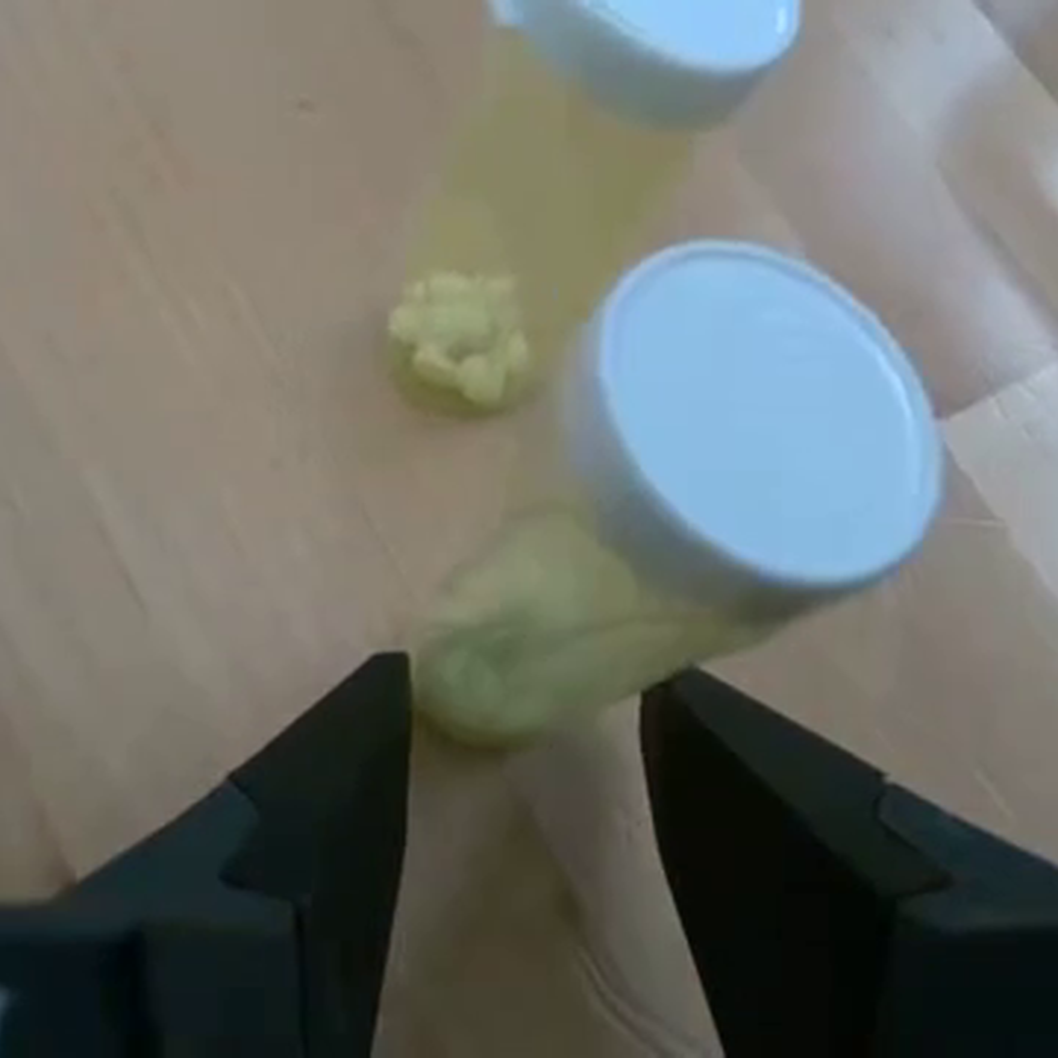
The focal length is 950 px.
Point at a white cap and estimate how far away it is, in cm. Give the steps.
Location: (750, 424)
Edge pixels: (608, 297), (883, 571)
Span in the image = sqrt((883 - 608)**2 + (571 - 297)**2) = 388 px
Real span ~ 2.4 cm
Depth = focal length * real span / span in the image = 950 * 2.4 / 388 = 5.9 cm
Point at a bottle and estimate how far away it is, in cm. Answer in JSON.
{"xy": [736, 495], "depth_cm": 5.7}
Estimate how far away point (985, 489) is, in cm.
15.1
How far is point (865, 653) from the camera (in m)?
0.13
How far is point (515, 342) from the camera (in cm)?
12.5
